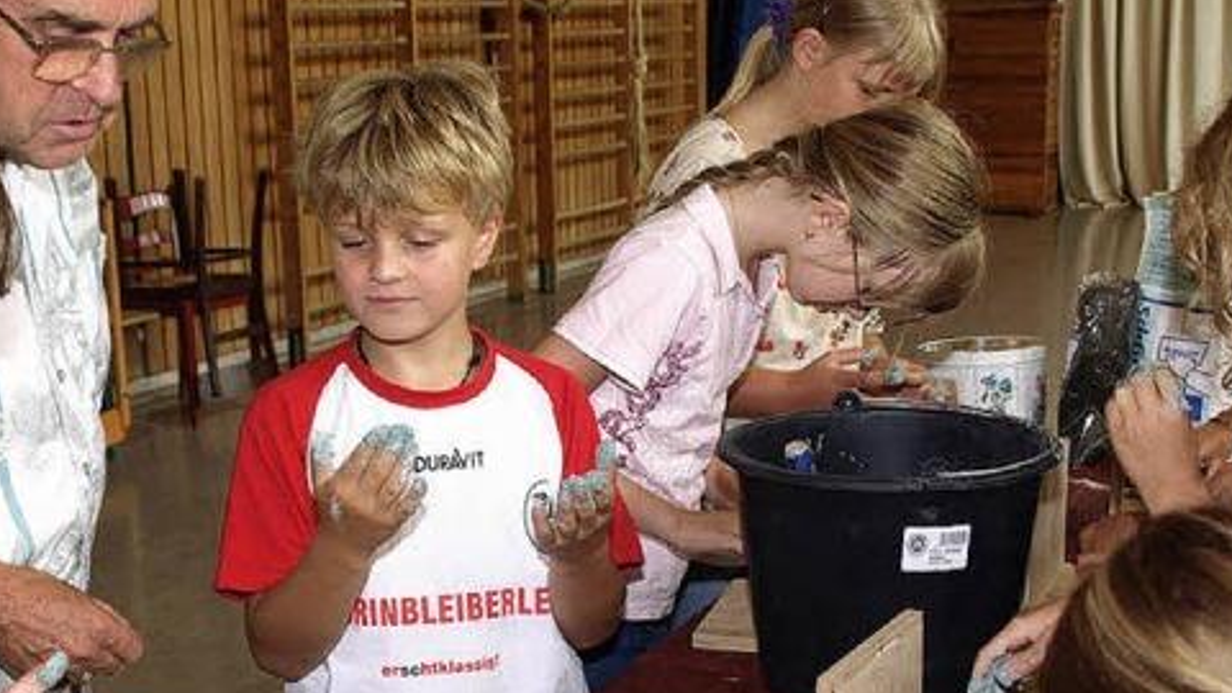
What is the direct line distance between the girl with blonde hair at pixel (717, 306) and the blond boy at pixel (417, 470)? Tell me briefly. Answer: Straight line: 48 centimeters.
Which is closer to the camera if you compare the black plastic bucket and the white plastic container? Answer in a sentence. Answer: That's the black plastic bucket.
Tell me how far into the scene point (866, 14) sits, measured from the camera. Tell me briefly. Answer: Depth: 339 centimeters.
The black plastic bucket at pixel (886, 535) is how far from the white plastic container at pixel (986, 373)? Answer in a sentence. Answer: It comes to 60 centimeters.
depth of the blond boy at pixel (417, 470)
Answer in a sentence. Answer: I'd say 275 centimeters.
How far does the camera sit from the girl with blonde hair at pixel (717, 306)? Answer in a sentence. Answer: That's 304 centimeters.
